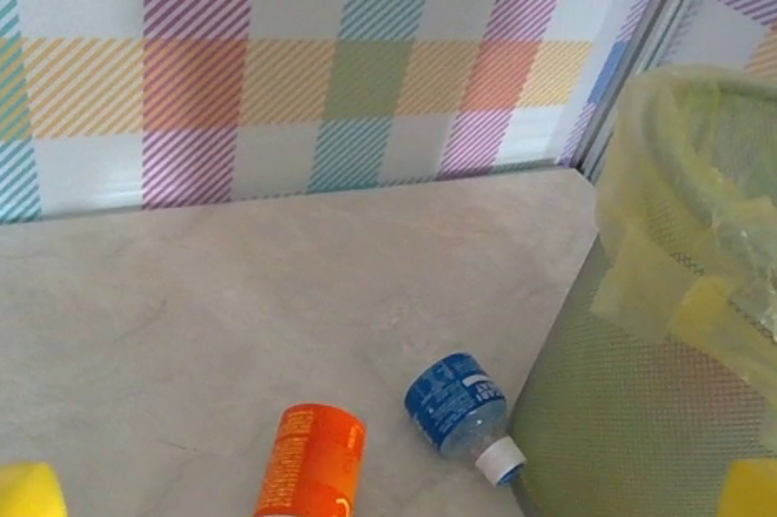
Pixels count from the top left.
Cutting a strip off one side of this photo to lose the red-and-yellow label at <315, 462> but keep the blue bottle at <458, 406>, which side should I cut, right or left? left
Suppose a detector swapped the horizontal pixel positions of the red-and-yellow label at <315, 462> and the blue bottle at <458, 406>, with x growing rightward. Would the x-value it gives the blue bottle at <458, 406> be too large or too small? too small
